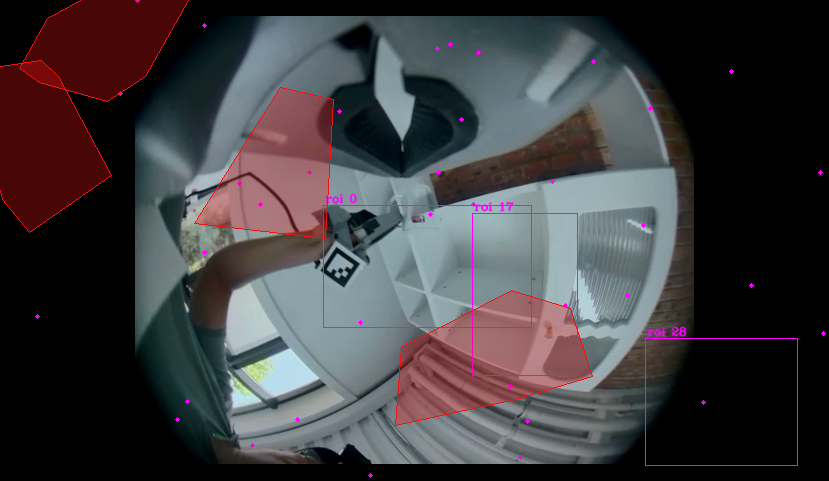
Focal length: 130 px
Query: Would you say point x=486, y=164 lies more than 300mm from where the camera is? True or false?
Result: true
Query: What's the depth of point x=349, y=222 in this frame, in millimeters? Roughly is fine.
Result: 241mm
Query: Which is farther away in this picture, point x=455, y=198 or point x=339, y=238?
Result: point x=455, y=198
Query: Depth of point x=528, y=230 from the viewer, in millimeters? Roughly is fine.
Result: 375mm
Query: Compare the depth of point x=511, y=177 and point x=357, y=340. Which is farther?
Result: point x=357, y=340
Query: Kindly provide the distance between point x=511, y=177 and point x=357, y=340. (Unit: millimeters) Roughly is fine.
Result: 1408mm
